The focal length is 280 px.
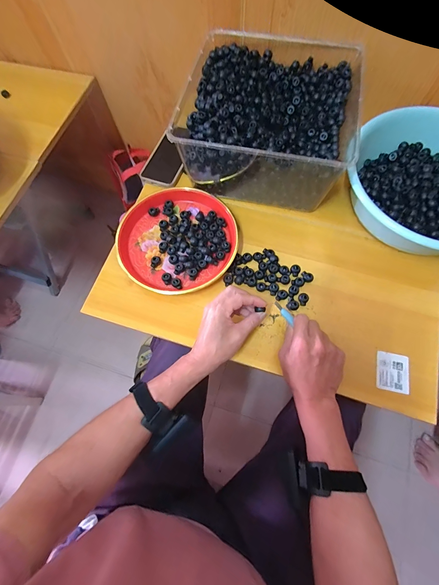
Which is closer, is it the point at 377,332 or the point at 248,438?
the point at 377,332

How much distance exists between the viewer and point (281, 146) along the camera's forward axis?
20.54 inches

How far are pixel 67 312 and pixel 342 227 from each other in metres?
0.894

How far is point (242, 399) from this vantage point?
0.852 metres

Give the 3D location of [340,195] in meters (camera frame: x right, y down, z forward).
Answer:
(0.235, -0.188, 0.541)

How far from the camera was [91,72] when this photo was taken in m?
0.669

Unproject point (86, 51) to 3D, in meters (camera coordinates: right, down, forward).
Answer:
(-0.300, -0.545, 0.630)

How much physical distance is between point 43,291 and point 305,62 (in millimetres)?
1024

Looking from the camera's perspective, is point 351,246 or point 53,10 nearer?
point 351,246

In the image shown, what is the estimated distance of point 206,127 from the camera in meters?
0.463

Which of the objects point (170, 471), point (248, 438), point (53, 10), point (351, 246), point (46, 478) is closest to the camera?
point (46, 478)

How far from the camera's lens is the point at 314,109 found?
1.717 ft

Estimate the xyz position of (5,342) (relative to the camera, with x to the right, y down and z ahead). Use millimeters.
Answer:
(-699, 162, 910)

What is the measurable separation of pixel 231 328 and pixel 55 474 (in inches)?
10.42

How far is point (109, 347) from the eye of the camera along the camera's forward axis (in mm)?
1019

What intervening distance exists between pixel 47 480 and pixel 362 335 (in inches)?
18.73

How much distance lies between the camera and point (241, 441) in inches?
32.73

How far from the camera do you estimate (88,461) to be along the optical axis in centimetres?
32.1

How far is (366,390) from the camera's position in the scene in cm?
46.0

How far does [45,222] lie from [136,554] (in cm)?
99.0

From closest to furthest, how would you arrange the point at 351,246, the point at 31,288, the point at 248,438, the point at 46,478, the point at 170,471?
the point at 46,478
the point at 170,471
the point at 351,246
the point at 248,438
the point at 31,288

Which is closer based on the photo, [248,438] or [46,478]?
[46,478]

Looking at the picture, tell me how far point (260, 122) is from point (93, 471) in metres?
0.603
